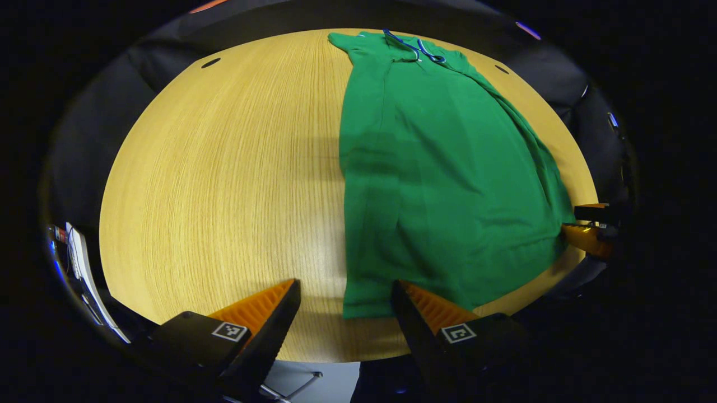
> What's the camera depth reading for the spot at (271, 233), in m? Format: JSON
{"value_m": 0.153}
